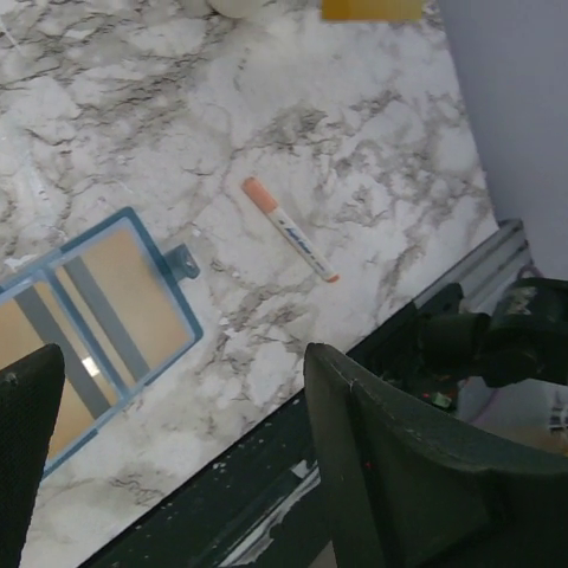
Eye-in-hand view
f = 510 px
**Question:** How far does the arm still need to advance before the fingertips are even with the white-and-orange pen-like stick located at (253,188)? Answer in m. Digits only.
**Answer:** 0.235

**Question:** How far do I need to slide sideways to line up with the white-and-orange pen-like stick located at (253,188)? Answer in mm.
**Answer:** right: 44

